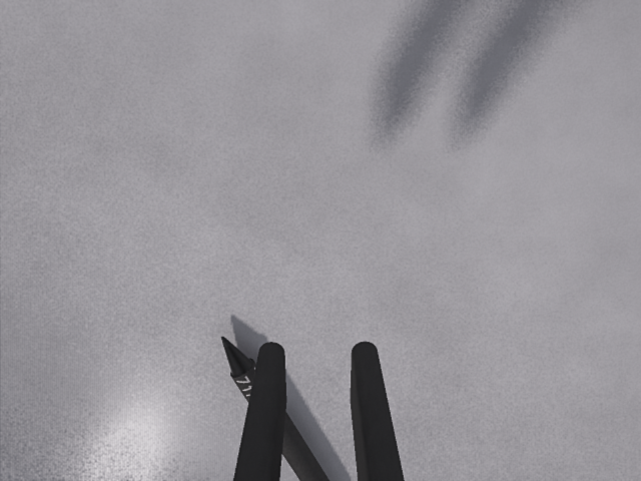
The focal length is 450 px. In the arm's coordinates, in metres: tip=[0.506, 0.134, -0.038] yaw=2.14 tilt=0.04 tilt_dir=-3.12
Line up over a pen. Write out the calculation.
Pen: at (292, 436)
Going straight down, the gripper lands at: (315, 288)
Error right in the picture ≈ -0.010 m
Error up in the picture ≈ -0.065 m
Picture right, in the arm's axes = (cos(yaw), sin(yaw)) = (cos(2.14), sin(2.14)) = (-0.539, 0.842)
Picture up, in the arm's axes = (-sin(yaw), cos(yaw)) = (-0.842, -0.539)
Move = error right * picture right + error up * picture up = -0.010 * (-0.539, 0.842) + (-0.065) * (-0.842, -0.539) = (0.060, 0.027) m
Target = tip + move = (0.506, 0.134) + (0.060, 0.027) = (0.566, 0.161) m
Length of the move = sqrt(0.060^2 + 0.027^2) = 0.066 m
Lined up before moving (within 0.02 m)? 0.066 >= 0.02, so no
